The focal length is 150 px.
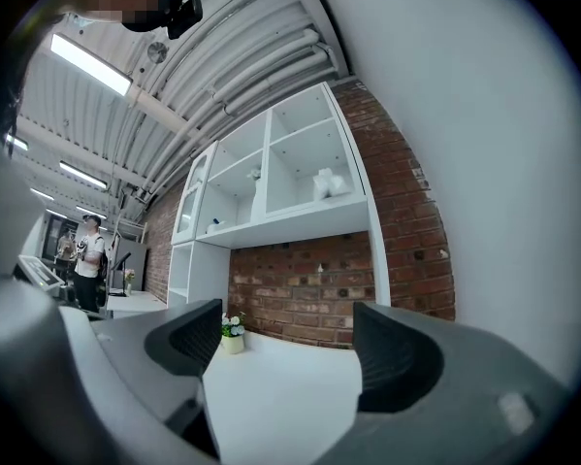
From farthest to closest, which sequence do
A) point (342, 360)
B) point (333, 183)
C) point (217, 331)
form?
point (342, 360) > point (333, 183) > point (217, 331)

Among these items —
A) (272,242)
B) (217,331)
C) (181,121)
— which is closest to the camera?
(217,331)

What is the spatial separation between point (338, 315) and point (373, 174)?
64.1 cm

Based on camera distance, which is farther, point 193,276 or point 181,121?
point 181,121

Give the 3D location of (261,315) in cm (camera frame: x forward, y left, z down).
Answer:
(68.7, 14.7, 42.4)

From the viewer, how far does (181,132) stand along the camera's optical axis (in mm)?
1168

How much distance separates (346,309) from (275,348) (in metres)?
0.33

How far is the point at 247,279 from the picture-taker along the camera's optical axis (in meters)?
0.78

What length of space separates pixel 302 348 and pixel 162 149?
2.97m

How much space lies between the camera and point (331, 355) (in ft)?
1.37

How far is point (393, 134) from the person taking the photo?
594 millimetres

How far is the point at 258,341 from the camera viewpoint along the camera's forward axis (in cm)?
55.8

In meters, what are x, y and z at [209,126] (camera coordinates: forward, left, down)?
(1.173, 0.807, -1.071)

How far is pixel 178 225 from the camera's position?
72.4cm

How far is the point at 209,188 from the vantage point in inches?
27.38

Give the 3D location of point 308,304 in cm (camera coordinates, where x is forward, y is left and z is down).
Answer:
(59.9, -8.1, 31.2)

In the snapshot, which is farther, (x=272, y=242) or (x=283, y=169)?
(x=272, y=242)

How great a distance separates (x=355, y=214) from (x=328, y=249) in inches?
11.39

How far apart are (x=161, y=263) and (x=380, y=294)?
2.24 metres

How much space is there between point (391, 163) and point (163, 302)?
90.12 inches

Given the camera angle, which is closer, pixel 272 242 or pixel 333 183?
pixel 333 183

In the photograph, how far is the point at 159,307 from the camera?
105.2cm

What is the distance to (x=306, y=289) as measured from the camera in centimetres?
62.0
